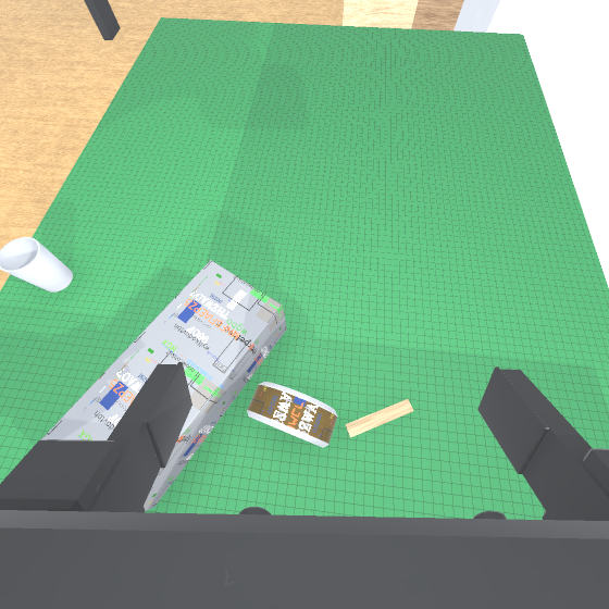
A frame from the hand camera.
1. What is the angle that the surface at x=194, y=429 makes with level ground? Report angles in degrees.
90
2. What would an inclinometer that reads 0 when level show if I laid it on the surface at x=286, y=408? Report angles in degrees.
5
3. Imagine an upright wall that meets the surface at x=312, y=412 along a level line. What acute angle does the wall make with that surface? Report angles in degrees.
63
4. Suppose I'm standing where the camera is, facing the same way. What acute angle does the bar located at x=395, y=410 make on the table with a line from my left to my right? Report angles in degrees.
21
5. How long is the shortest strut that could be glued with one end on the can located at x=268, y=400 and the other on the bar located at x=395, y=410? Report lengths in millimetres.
25
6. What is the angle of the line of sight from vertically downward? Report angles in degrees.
24
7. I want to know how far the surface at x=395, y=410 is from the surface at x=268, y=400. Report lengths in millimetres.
153
